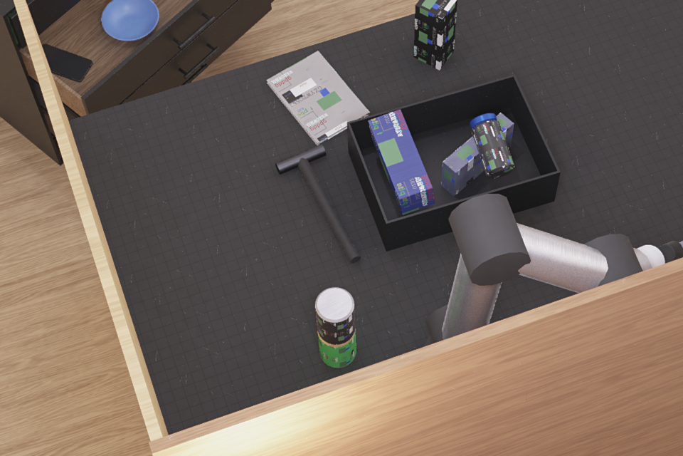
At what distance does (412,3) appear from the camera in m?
4.193

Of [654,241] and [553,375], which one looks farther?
[654,241]

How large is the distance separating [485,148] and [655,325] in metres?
0.628

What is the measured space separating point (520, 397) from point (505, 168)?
0.576 metres

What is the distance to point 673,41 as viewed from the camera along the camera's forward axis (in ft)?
10.546

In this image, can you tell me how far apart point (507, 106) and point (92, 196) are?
93.2cm

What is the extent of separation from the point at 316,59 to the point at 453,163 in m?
0.456

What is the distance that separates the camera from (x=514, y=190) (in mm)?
2920

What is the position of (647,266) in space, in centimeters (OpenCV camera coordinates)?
(54.3, 6.8, 250.6)

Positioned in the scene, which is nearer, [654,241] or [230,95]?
[654,241]

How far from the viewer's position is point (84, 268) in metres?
3.791

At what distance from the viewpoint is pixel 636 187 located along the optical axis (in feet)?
9.943

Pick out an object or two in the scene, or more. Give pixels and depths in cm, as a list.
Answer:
- book (317, 97): 315.3 cm
- can (335, 315): 266.0 cm

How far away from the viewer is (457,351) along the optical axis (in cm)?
223.6

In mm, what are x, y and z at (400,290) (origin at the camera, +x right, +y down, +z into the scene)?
(122, 129, 2927)

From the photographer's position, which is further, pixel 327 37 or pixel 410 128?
pixel 327 37

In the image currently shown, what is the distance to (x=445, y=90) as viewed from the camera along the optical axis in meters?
3.166

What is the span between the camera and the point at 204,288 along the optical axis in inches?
115.82
